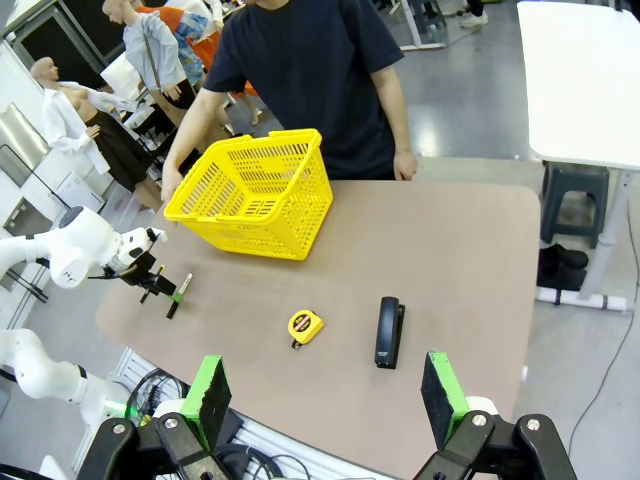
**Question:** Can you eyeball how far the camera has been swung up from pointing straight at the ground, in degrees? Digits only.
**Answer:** 44

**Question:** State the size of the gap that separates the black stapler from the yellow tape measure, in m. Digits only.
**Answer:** 0.123

